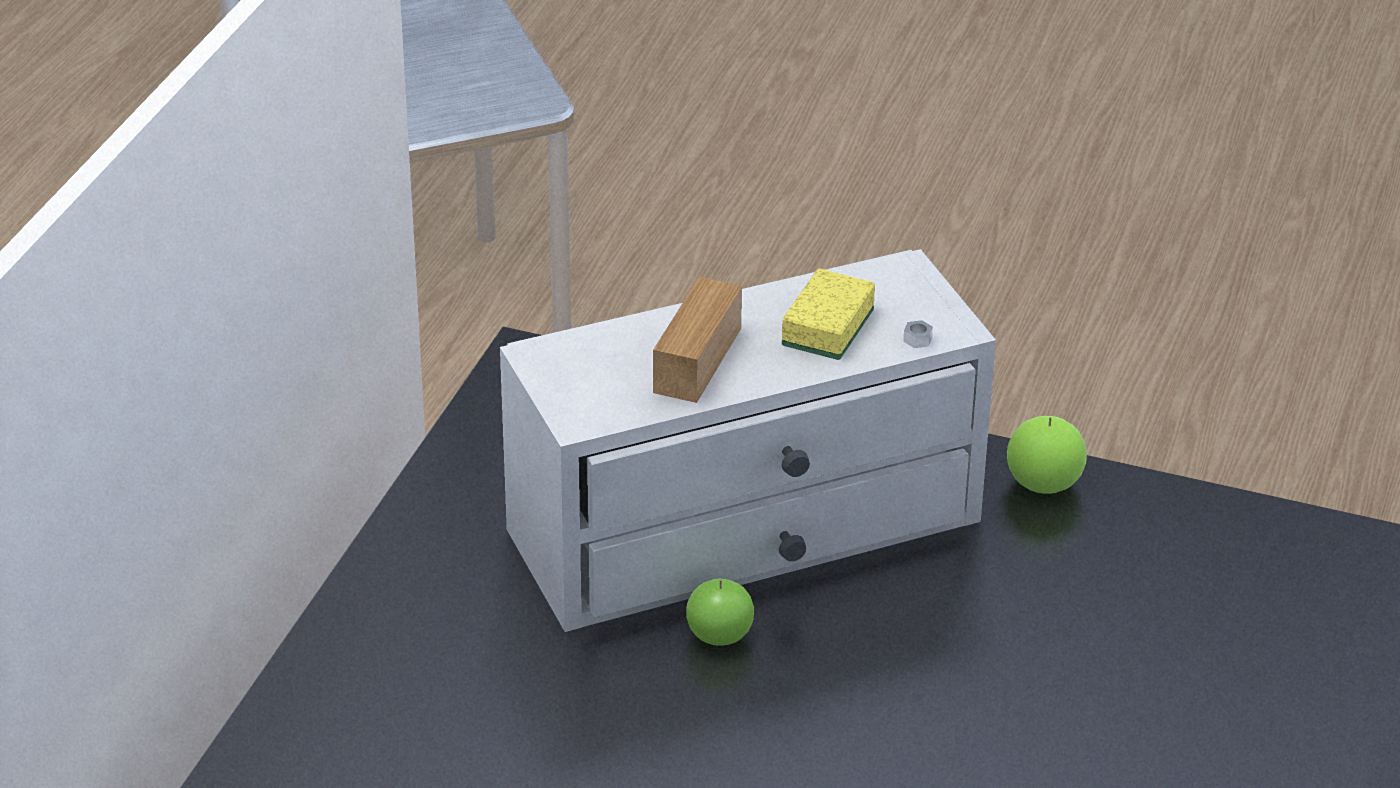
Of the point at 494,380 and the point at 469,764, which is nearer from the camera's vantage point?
the point at 469,764

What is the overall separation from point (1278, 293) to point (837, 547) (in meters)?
1.944

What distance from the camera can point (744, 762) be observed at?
2.836 metres

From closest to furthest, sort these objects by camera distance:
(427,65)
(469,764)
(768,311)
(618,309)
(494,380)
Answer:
(469,764) → (768,311) → (494,380) → (427,65) → (618,309)

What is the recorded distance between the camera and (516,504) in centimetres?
304.2

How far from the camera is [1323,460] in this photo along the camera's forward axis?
4.461m

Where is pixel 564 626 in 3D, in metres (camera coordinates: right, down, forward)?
(-0.132, 0.227, 2.975)

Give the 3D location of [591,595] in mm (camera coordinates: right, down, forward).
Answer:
(-105, 196, 2957)

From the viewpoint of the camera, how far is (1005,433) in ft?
14.781

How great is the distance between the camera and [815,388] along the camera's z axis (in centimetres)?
292.4

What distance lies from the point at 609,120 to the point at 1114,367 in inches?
41.31

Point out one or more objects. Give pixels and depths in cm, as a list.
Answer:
- nut (918, 334): 296.5 cm
- block (697, 339): 289.0 cm

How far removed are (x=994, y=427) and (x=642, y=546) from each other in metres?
1.657

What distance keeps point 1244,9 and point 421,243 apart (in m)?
1.627

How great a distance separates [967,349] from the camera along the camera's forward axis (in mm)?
2974

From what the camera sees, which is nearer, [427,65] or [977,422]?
[977,422]

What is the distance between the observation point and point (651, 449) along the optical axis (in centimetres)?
287.1

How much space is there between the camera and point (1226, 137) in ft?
16.943
